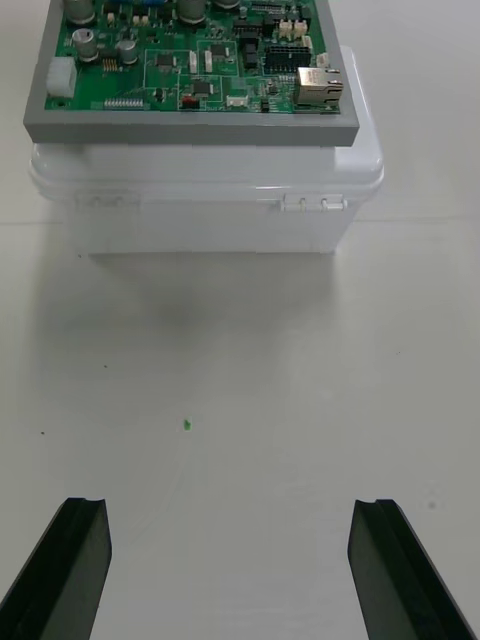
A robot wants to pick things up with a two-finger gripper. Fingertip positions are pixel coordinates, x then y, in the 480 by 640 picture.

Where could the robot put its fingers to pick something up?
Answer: [[255, 94], [374, 95]]

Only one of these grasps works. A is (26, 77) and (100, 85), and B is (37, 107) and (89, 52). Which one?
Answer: A

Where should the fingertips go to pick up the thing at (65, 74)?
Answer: [[33, 77], [94, 80]]

